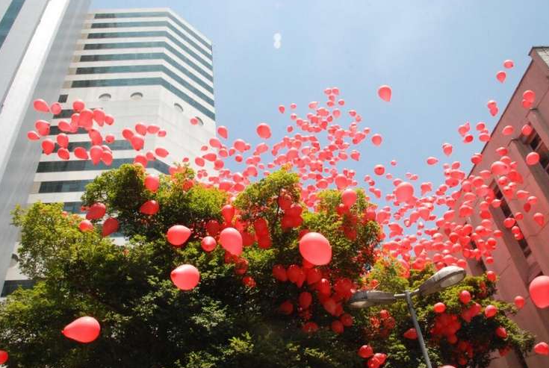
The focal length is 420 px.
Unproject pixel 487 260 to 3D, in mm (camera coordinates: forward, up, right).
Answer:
(13036, -2367, 6608)

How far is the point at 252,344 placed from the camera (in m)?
7.73

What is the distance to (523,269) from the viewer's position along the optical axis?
14.2 metres

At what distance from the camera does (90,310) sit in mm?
9182

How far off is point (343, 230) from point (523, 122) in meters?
8.42

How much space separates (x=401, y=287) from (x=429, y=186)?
3.17m

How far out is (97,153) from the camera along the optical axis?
989 centimetres

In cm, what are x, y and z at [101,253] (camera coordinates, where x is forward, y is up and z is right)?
(890, -147, -367)

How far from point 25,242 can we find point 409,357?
9694mm

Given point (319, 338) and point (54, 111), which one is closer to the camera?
point (319, 338)

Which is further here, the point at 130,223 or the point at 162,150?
the point at 162,150

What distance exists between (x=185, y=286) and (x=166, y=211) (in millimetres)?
3132

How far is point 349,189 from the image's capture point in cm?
960

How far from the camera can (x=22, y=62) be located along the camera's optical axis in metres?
23.8

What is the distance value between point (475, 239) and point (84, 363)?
35.6 ft

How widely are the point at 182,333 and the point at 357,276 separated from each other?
433 cm

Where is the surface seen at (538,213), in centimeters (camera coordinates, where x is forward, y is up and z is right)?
(1277, -89, 801)

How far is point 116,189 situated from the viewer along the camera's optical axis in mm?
9651

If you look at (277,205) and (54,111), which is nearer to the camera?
(277,205)

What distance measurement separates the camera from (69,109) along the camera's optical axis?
35166 mm

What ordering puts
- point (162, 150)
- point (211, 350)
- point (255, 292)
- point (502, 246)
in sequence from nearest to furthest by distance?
1. point (211, 350)
2. point (255, 292)
3. point (162, 150)
4. point (502, 246)

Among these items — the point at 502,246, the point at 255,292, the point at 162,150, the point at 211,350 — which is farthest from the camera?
the point at 502,246

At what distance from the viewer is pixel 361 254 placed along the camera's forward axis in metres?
10.0
